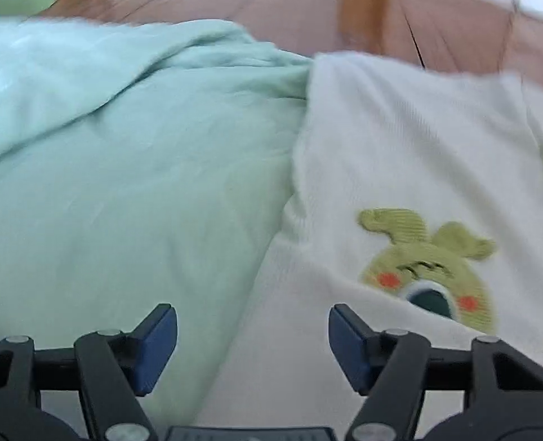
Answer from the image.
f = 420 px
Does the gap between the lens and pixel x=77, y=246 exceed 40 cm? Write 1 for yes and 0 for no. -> 0
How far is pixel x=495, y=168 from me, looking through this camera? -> 36.0 cm.
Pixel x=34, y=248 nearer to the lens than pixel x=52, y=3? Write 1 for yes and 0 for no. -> 1
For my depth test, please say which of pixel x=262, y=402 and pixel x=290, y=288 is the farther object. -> Pixel x=290, y=288.
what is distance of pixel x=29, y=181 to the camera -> 28.7 cm.
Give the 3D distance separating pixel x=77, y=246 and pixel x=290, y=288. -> 13.9 cm.
